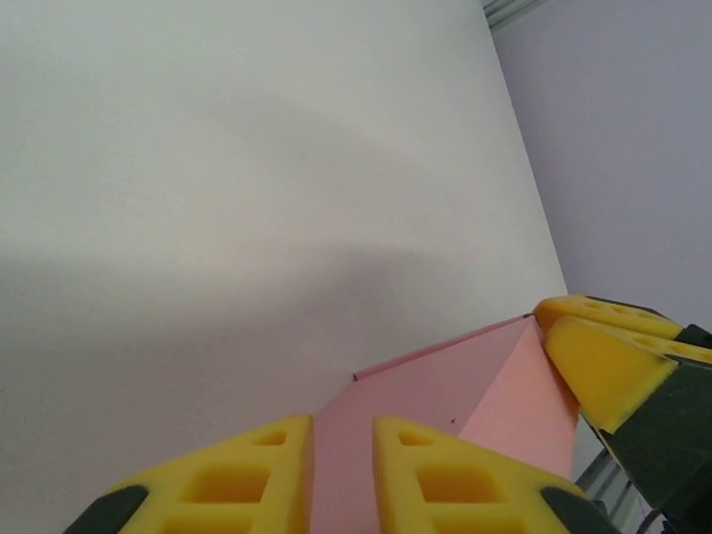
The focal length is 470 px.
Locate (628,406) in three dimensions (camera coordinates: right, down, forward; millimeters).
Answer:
(90, 46, 157)

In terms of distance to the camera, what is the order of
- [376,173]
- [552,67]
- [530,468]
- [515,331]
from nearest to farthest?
[530,468], [515,331], [376,173], [552,67]

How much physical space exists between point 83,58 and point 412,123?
0.800 feet

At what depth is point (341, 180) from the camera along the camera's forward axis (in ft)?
0.867

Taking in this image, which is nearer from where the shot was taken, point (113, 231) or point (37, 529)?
point (37, 529)

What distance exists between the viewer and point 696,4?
66.4cm

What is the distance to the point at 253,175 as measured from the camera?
21.0 cm

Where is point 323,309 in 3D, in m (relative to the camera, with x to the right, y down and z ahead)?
(-0.015, 0.020, 0.223)

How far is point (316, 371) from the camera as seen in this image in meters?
0.208

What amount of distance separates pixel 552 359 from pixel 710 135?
653 mm

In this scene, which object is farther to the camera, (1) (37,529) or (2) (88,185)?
(2) (88,185)

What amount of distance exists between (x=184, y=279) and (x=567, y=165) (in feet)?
2.377

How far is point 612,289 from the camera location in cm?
69.7

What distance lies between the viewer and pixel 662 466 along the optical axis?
16.2 centimetres

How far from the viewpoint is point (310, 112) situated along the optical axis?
0.841 ft

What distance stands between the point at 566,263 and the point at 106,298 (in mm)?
719

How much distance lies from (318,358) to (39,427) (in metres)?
0.112

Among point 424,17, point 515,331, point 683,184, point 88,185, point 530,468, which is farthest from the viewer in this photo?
point 683,184

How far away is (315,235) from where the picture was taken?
233mm

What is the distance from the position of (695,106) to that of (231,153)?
70.9 centimetres

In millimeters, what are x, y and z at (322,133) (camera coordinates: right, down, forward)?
(-19, -74, 261)

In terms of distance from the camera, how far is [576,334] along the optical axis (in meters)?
0.171

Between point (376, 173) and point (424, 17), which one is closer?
point (376, 173)
